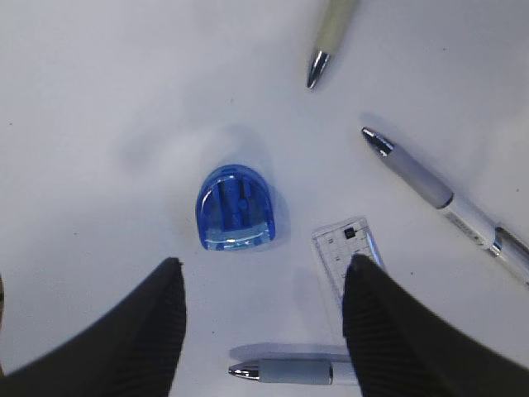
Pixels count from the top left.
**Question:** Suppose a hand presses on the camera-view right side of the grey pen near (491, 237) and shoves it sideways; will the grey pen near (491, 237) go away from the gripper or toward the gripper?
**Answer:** Toward the gripper

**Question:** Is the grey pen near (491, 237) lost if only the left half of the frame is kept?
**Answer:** Yes

